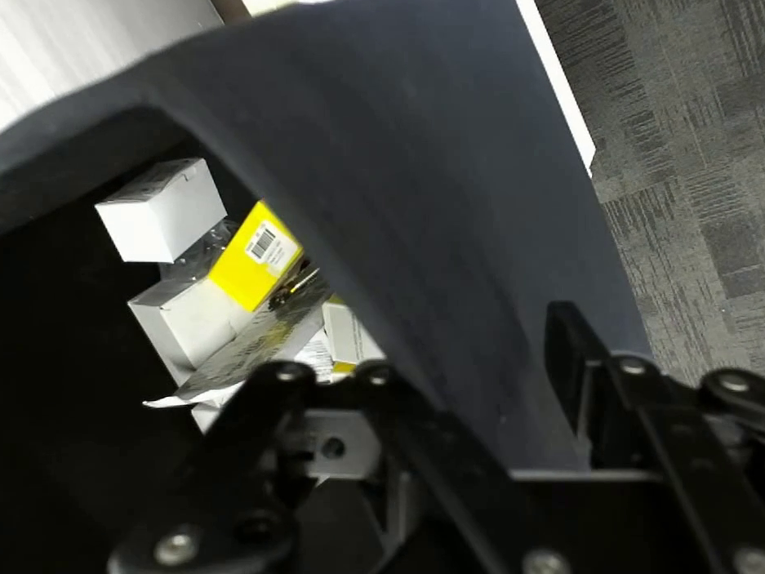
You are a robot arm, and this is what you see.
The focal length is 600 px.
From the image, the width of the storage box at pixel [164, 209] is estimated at 9 cm.
